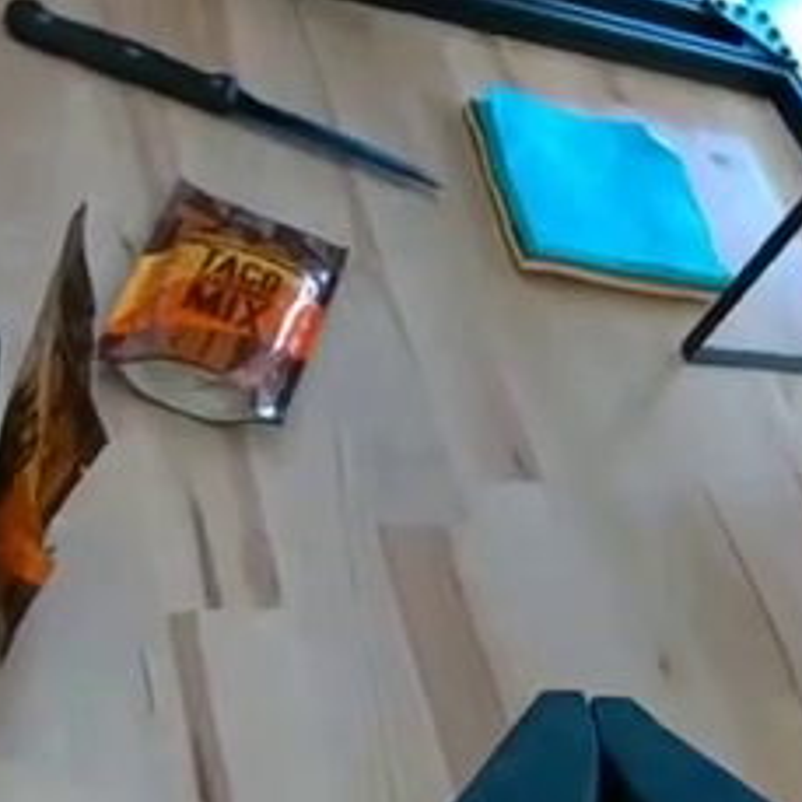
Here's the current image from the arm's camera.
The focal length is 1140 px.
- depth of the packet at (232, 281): 46.9 centimeters
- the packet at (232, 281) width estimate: 7.7 centimeters
